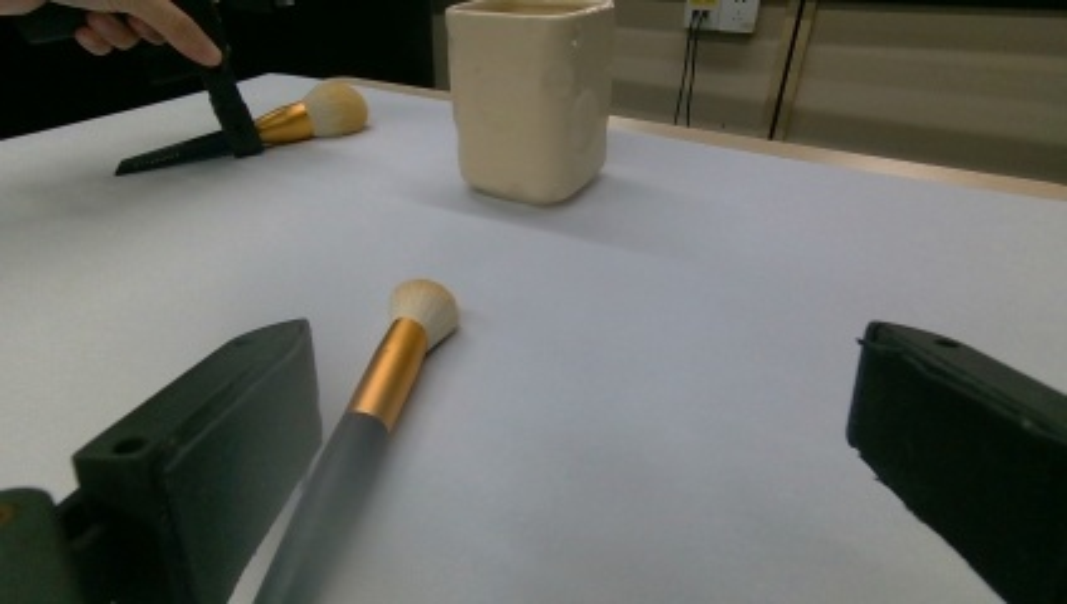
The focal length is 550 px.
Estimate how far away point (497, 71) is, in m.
0.301
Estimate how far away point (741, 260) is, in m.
0.288
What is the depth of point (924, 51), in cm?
120.1
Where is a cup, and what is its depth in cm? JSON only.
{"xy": [527, 44], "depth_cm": 28.5}
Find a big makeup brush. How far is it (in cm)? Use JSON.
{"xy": [424, 308], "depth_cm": 21.9}
